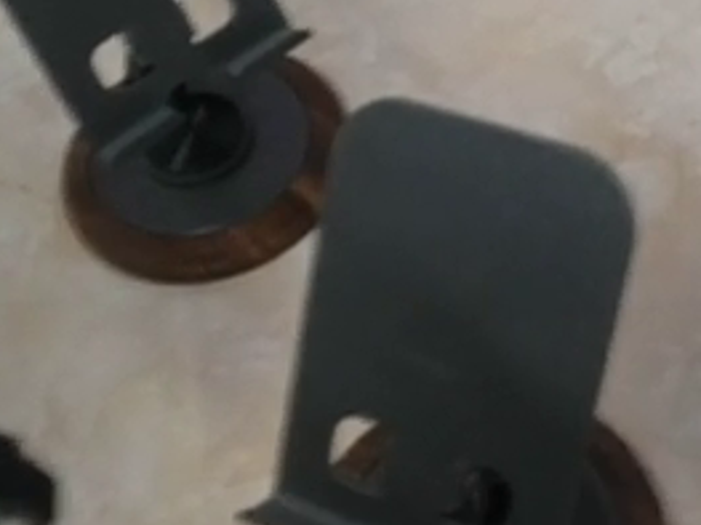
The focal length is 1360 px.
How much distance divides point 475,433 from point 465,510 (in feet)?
0.066

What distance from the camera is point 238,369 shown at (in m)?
0.394

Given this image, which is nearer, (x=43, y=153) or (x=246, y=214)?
(x=246, y=214)

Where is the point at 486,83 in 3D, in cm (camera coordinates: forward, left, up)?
(43.9, -4.4, 5.8)

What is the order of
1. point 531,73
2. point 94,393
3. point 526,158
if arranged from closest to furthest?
point 526,158
point 94,393
point 531,73

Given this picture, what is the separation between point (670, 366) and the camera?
0.370 meters

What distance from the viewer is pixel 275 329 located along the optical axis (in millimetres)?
399

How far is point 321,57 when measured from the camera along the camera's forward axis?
45.7 centimetres

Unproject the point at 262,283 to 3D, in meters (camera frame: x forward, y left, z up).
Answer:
(0.409, 0.026, -0.006)

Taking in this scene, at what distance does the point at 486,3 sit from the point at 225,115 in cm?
10.2

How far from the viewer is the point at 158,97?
37.9 cm

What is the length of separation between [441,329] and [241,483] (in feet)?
0.388

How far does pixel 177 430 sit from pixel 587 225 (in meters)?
0.170

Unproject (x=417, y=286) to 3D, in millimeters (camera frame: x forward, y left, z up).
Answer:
(277, -14, -5)

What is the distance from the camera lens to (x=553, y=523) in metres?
0.272

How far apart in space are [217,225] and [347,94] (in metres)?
0.067

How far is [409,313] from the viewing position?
28.0cm

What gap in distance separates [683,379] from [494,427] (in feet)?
0.365

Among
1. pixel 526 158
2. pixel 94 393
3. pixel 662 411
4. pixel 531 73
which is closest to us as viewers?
pixel 526 158

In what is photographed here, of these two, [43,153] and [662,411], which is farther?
[43,153]

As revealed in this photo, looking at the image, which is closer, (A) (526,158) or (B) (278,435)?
(A) (526,158)

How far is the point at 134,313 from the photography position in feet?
1.351

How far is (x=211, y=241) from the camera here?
0.414 m
